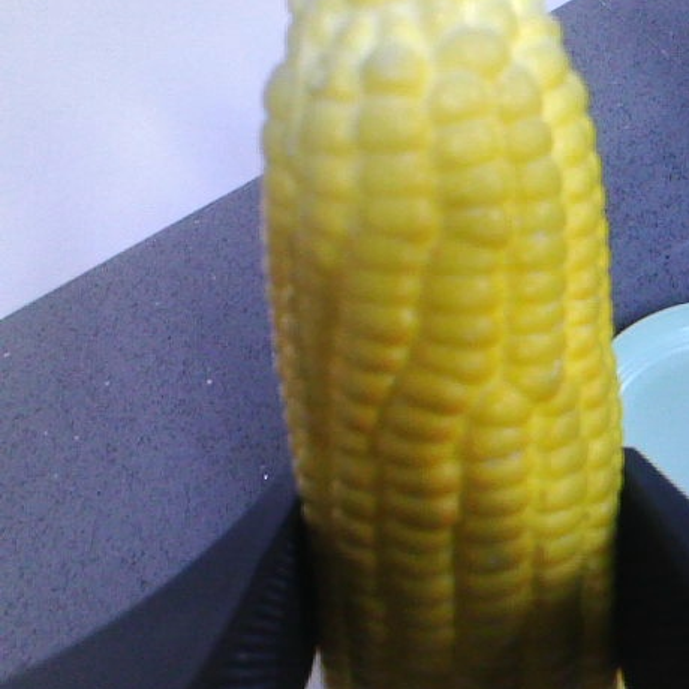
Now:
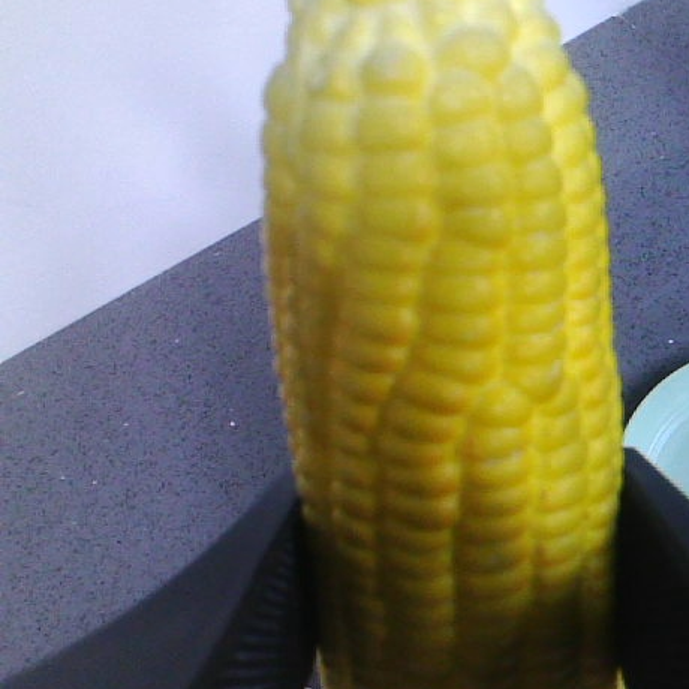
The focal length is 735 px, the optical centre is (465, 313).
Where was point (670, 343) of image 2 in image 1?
[630, 302]
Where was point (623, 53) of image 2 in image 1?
[593, 28]
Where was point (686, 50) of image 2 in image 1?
[653, 25]
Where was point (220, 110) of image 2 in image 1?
[197, 79]
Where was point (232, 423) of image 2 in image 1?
[210, 380]
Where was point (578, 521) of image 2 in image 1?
moved
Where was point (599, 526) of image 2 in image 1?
moved
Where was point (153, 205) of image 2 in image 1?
[133, 173]
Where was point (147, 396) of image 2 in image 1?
[128, 356]
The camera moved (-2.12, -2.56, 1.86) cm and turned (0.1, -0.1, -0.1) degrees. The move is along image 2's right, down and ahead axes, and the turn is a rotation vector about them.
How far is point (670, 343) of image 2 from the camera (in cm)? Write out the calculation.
Match in image 1: (630, 302)
Lens distortion: small
With the camera's turn undone = (630, 302) rotated by (-0.1, 0.1, 0.1) degrees = (631, 304)
Parallax in x = 631 - 670 = -39 px
Pixels from centre = 631 - 465 = 166 px
Depth = (focal length × move right - pixels from centre × move ahead) / parallax = (735 × (-2.12) - 166 × 1.86) / (-39) = (-1558.2 - 308.76) / (-39) = -1866.96 / (-39) = 47.9 cm
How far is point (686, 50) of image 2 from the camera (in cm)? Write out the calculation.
Match in image 1: (653, 25)
Lens distortion: small
With the camera's turn undone = (653, 25) rotated by (-0.1, 0.1, 0.1) degrees = (655, 27)
Parallax in x = 655 - 686 = -31 px
Pixels from centre = 655 - 465 = 190 px
Depth = (focal length × move right - pixels from centre × move ahead) / parallax = (735 × (-2.12) - 190 × 1.86) / (-31) = (-1558.2 - 353.4) / (-31) = -1911.6 / (-31) = 61.7 cm
